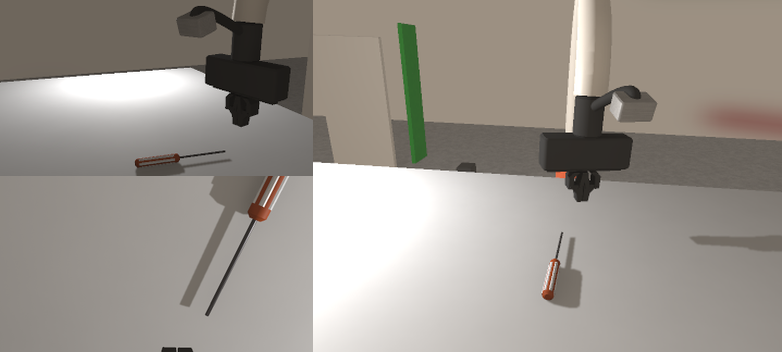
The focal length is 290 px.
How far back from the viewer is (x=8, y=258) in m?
0.22

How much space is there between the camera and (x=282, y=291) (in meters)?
0.23

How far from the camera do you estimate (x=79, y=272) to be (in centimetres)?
22.3

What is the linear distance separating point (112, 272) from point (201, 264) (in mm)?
70

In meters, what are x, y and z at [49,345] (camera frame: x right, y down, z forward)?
(-0.091, 0.070, 0.243)

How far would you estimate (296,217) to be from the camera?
0.21 metres

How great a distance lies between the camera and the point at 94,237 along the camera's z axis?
0.21 meters

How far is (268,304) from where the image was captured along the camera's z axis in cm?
23.1

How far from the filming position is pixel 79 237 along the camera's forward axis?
0.705 feet

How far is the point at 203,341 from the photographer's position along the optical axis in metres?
0.24

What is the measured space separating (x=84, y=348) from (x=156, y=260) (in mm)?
100

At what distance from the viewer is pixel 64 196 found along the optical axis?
0.675ft

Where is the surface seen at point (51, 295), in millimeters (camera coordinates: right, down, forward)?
(-85, 25, 229)

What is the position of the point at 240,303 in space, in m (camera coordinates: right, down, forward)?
(0.068, 0.032, 0.231)
